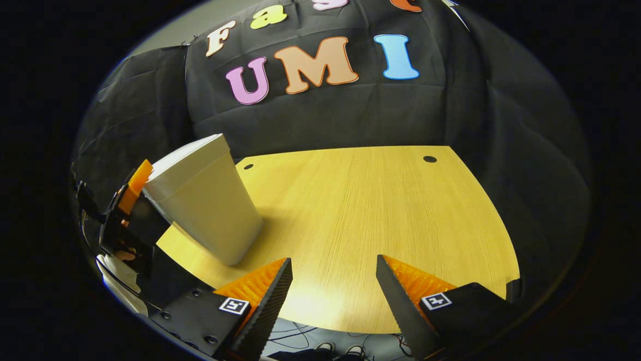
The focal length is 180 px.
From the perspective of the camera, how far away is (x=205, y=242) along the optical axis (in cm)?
26.2

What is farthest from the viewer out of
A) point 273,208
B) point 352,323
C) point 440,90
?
point 440,90

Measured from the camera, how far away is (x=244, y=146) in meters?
1.06

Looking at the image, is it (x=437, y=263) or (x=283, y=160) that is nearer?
(x=437, y=263)

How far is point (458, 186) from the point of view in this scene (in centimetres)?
42.7

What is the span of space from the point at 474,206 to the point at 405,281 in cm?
43.0

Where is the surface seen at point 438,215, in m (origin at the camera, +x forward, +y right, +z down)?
(0.349, 0.277, 0.085)

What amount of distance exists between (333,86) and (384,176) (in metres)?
0.55

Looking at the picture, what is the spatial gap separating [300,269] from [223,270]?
0.18 meters

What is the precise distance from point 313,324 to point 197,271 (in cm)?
32.1

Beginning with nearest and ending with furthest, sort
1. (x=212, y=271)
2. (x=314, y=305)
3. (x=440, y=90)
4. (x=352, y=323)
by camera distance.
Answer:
(x=352, y=323)
(x=314, y=305)
(x=212, y=271)
(x=440, y=90)

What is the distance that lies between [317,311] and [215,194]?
288 millimetres

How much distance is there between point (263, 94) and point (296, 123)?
0.27 metres

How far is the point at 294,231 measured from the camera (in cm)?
39.4

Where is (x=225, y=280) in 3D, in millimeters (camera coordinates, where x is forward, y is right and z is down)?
(282, -208, 232)

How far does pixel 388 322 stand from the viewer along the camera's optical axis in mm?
167

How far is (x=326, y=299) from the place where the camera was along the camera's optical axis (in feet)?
0.75

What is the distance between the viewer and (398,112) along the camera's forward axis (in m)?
0.73

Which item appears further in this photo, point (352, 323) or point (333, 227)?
point (333, 227)

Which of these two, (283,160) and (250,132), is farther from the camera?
(250,132)

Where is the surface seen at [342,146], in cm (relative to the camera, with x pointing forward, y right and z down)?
(90.8, 11.2, -20.3)

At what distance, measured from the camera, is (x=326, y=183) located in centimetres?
56.5

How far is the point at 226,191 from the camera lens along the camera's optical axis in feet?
1.03
